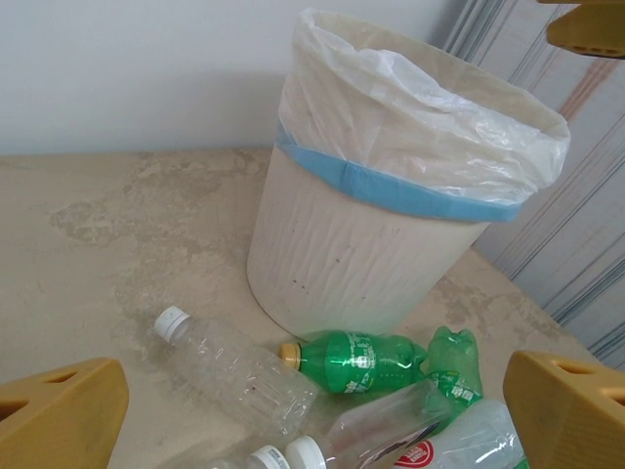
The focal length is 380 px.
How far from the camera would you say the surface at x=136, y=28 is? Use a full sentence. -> The surface at x=136, y=28 has a depth from the camera of 51.4 cm.
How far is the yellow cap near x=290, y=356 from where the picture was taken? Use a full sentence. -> Looking through the camera, the yellow cap near x=290, y=356 is about 36.9 cm away.
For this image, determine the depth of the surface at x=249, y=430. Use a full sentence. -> In camera coordinates, the surface at x=249, y=430 has a depth of 34.7 cm.
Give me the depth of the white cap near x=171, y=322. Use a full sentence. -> The image puts the white cap near x=171, y=322 at a depth of 35.8 cm.
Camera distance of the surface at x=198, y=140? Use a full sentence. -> From where the picture was taken, the surface at x=198, y=140 is about 68.2 cm away.
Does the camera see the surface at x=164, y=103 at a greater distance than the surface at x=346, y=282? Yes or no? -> Yes.
